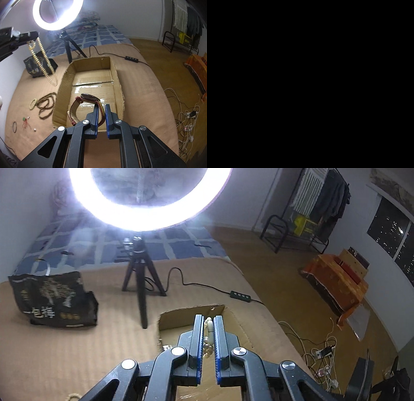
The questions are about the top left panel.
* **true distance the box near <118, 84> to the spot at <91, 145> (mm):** 186
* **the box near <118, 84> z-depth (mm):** 212
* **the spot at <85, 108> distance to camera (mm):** 234
